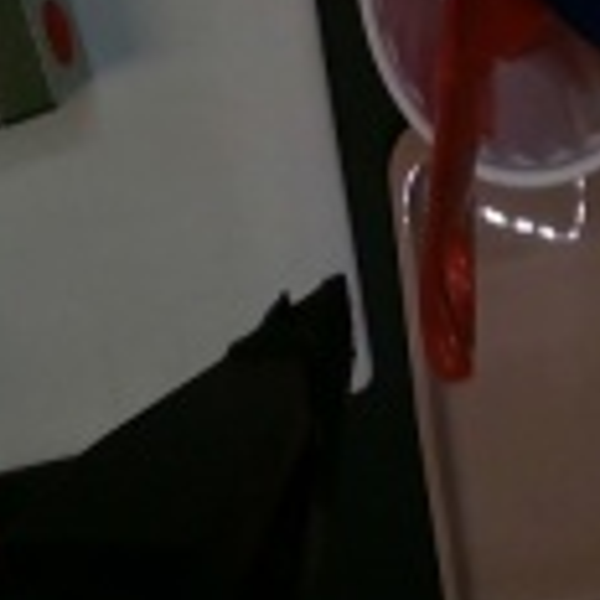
The range from the camera to the pink tray located at (561, 509) is 14.4in.
Taking depth into account, the pink tray located at (561, 509) and the spot at pixel (121, 225) are 8.4in apart.
From the viewpoint of this photo, the spot at pixel (318, 12) is 11.9in away.
